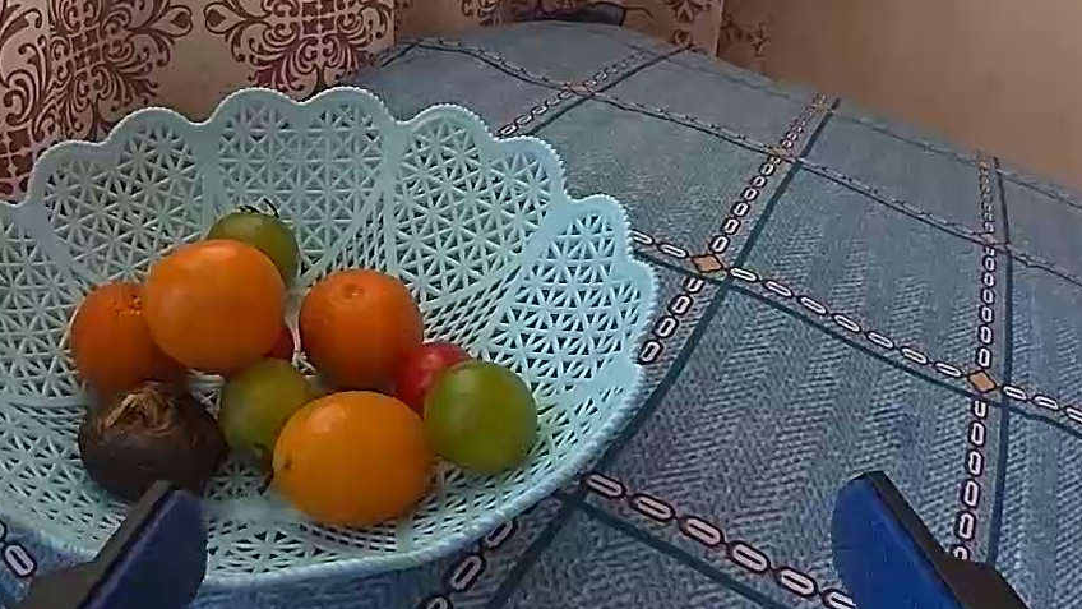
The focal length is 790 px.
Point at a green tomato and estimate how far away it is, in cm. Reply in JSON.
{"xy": [479, 411], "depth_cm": 19.7}
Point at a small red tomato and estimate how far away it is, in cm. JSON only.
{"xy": [422, 365], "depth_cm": 22.5}
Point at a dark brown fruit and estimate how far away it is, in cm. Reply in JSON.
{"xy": [146, 434], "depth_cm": 18.8}
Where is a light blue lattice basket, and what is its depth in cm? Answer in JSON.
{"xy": [522, 273], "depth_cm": 27.0}
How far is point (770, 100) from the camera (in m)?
0.51
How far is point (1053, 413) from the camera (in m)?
0.26
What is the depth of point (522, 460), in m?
0.20
